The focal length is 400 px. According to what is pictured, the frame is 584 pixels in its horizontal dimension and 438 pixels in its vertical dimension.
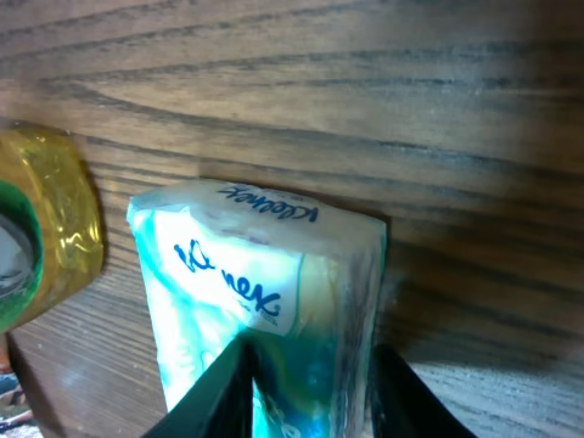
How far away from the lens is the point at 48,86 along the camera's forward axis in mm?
121

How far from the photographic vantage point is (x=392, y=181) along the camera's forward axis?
0.08 metres

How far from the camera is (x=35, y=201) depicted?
0.377 feet

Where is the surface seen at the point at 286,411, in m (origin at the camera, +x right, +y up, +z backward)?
(-0.001, -0.042, -0.087)

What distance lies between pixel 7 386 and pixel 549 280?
238 millimetres

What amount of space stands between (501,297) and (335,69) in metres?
0.06

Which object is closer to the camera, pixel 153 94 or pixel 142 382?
pixel 153 94

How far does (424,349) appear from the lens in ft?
0.31

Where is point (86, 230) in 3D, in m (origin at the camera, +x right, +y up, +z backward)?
(-0.064, -0.004, -0.129)

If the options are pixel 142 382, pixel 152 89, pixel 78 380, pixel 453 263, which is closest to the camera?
pixel 453 263

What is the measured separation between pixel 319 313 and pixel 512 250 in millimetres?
40

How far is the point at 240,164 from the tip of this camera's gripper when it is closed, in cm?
5.2

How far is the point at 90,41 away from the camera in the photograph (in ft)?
0.35

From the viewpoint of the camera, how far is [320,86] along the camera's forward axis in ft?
0.27

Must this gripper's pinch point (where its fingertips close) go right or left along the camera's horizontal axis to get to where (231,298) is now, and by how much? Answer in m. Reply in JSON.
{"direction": "left", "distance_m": 0.020}

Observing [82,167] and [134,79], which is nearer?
[134,79]

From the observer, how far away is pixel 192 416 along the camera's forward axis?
0.204 ft

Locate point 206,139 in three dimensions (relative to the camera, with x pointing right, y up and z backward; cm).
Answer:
(-2.1, 2.0, -10.1)

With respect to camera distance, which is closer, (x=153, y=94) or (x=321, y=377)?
(x=321, y=377)

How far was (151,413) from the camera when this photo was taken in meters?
0.17

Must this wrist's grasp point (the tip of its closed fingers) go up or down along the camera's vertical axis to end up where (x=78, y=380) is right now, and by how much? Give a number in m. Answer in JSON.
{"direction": "down", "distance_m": 0.040}

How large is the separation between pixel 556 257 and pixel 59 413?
0.790ft

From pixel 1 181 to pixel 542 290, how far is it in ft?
0.44

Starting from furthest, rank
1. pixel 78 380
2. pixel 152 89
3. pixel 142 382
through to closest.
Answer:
pixel 78 380 > pixel 142 382 > pixel 152 89

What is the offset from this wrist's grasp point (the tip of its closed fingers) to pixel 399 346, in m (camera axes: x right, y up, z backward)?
(0.020, 0.003, -0.002)

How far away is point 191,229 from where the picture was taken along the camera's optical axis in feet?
0.28

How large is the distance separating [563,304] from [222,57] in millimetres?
89
